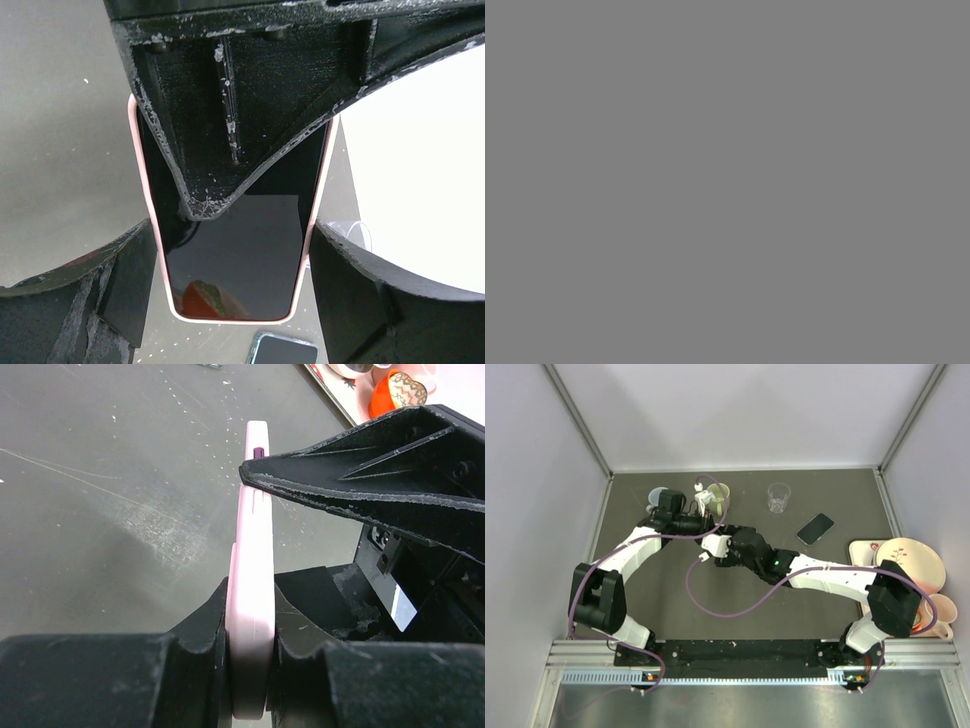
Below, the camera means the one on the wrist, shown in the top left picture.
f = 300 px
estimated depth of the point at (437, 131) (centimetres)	48.1
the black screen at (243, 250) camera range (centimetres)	14.4
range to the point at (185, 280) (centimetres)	15.8
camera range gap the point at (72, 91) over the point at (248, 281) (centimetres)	8.5
